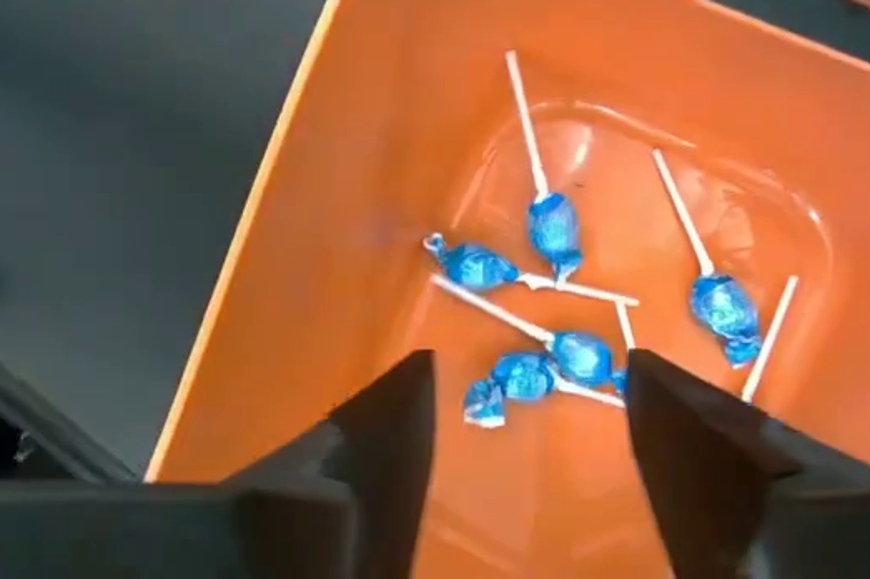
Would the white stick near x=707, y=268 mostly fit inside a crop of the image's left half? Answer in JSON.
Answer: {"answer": "no"}
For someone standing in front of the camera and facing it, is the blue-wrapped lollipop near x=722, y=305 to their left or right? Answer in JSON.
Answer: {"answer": "left"}
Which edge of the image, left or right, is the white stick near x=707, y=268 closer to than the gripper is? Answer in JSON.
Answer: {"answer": "right"}
